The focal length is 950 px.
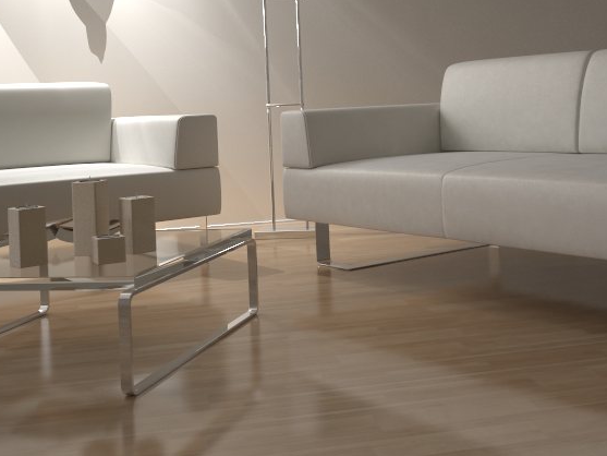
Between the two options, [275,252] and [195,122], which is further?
[275,252]

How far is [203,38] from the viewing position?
4.84 m

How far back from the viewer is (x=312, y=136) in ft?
11.0

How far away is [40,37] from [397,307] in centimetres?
272

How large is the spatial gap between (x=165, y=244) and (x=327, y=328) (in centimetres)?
48

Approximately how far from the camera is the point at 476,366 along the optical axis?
7.17ft

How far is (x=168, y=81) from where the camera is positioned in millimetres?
4841

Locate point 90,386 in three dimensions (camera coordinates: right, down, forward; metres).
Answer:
(-0.46, 0.34, 2.25)

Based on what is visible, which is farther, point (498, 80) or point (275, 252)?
point (275, 252)

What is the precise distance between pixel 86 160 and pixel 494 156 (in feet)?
6.07

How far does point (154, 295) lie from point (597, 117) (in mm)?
1562

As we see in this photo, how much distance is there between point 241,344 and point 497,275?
1.06m

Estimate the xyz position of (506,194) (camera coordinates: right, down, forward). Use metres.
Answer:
(0.55, -0.09, 2.56)

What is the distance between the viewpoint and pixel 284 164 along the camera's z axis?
3.49 meters

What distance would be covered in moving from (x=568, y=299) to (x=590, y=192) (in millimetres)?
552

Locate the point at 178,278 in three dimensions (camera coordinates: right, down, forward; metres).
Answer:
(-0.44, 0.17, 3.53)

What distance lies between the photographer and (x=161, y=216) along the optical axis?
3.66 m

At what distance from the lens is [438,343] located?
7.89 feet

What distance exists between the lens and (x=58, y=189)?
11.3ft

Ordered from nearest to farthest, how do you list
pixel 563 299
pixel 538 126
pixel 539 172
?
1. pixel 539 172
2. pixel 563 299
3. pixel 538 126

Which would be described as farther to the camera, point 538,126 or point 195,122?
point 195,122

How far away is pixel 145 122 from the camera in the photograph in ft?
12.8

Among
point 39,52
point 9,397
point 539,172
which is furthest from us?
point 39,52
